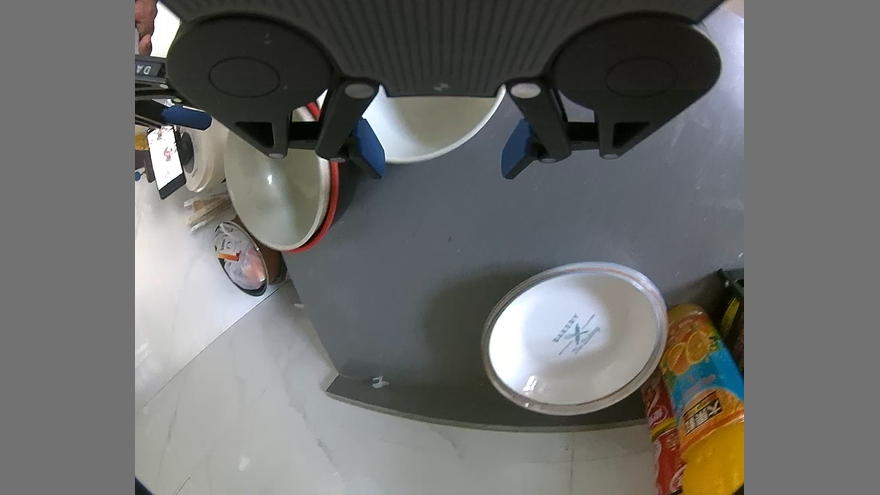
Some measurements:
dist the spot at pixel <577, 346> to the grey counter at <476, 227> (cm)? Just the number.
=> 17.7
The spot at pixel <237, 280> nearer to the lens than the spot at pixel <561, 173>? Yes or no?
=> No.
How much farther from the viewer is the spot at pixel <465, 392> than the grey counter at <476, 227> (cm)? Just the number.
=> 10.9
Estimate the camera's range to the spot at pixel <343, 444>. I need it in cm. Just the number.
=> 35.2
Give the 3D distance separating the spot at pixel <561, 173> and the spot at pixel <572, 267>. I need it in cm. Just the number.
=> 8.8
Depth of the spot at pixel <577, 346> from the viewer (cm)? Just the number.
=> 27.9
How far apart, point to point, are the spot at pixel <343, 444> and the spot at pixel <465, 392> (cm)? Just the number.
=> 22.4
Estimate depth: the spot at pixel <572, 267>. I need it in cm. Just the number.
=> 23.2
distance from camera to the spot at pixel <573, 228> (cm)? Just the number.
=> 26.0
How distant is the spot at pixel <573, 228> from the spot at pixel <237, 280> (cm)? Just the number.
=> 85.1
